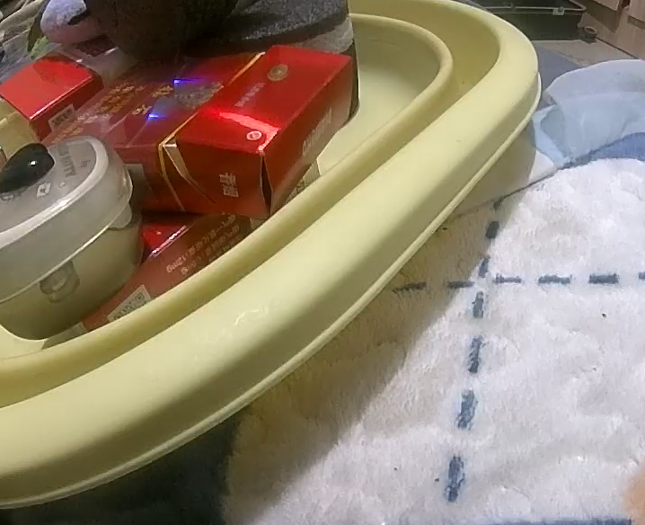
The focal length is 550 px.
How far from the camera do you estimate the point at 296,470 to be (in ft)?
0.37

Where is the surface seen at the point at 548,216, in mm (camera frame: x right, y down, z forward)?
(64, -15, 153)

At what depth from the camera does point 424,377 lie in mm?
122

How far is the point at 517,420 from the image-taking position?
0.364 feet

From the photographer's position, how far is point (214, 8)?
16.2cm

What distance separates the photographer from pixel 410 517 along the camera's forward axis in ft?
0.33

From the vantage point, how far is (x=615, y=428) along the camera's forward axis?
0.344ft

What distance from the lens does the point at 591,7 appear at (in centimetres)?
159.0

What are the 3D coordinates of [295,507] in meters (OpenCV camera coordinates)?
(-0.007, 0.049, 0.107)

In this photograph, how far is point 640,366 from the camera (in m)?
0.11

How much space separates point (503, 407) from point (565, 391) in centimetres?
1.5

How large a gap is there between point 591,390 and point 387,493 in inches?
2.01

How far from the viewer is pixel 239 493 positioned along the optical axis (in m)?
0.11

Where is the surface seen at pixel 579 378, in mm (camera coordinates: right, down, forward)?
(57, 25, 115)
